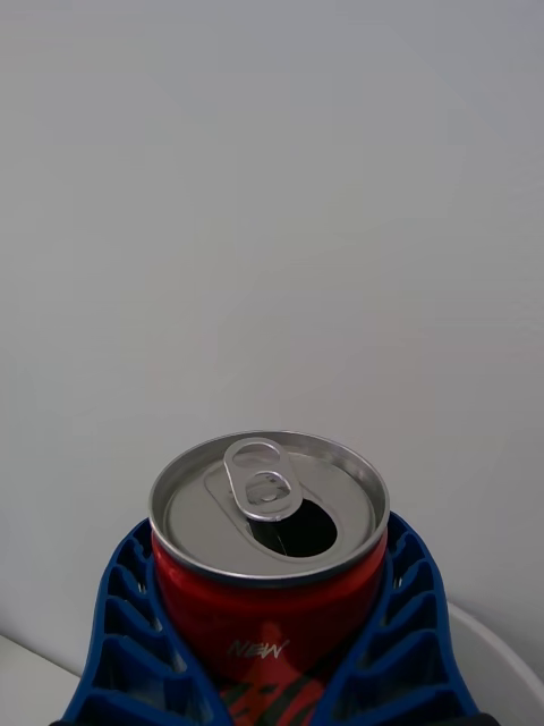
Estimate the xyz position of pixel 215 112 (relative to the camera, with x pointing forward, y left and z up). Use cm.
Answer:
(21.2, 2.6, 12.1)

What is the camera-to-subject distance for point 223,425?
27.0 cm

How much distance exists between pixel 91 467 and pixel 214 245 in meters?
0.205

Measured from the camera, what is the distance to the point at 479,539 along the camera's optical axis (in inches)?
8.42

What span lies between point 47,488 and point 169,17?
0.347 metres

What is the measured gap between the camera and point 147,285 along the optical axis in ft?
0.871

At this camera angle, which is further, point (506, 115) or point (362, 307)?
point (362, 307)

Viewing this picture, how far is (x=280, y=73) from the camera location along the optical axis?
0.193 m

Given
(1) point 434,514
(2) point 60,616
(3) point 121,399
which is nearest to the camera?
(1) point 434,514

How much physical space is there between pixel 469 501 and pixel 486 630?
0.216 ft

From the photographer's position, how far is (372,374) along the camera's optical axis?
0.214m

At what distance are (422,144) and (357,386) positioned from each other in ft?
0.358

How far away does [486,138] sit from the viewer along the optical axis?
0.542 ft

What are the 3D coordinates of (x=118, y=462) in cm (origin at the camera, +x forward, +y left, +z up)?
(32.2, 11.0, -7.1)

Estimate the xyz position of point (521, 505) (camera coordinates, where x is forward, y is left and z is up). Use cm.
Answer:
(20.1, -11.5, -6.4)

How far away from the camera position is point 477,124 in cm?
16.5

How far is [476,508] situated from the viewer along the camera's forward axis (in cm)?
21.0

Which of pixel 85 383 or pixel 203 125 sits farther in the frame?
pixel 85 383

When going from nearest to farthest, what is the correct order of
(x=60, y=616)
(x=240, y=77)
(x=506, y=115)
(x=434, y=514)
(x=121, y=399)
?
(x=506, y=115)
(x=240, y=77)
(x=434, y=514)
(x=121, y=399)
(x=60, y=616)

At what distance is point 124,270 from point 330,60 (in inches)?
6.30

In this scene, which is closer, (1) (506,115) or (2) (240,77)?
(1) (506,115)

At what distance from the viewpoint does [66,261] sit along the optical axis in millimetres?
286

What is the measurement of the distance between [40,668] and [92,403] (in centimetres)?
29.0
